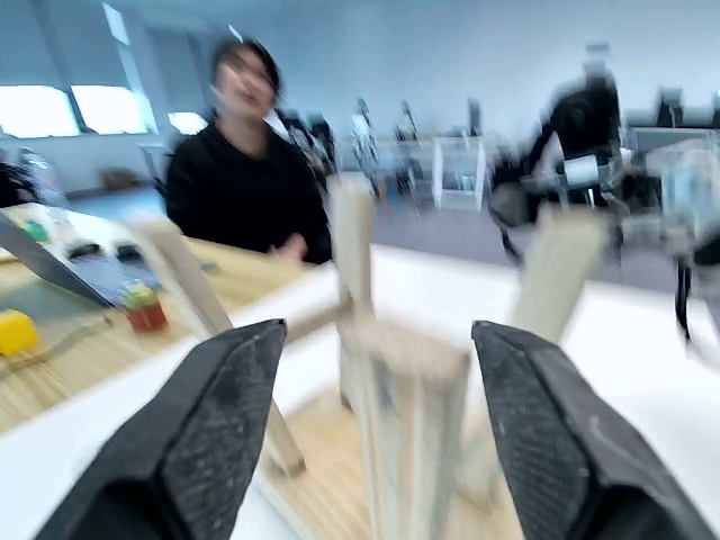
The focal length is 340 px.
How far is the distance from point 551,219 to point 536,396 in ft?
0.409

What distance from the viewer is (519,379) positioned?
70 mm

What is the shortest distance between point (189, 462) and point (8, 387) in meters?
0.550

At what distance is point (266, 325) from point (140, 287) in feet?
1.642

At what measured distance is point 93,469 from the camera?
49 mm

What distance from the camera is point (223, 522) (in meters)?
0.065

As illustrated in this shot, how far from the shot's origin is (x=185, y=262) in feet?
0.508

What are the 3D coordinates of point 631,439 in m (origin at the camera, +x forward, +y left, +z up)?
(0.056, -0.043, -0.024)

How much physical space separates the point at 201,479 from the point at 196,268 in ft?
0.404

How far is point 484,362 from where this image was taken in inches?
3.60

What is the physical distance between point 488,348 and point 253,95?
3.273 ft

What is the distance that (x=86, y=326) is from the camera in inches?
20.64

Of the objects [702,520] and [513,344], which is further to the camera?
[513,344]

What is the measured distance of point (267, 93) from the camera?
88.2 cm

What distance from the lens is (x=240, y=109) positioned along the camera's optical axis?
88.2 cm

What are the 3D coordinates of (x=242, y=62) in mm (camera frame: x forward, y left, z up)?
(852, 320, 584)

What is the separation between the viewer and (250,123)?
90.8 centimetres

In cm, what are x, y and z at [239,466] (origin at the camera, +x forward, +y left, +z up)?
(7.1, 2.7, -3.6)

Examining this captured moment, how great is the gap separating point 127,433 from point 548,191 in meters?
0.298
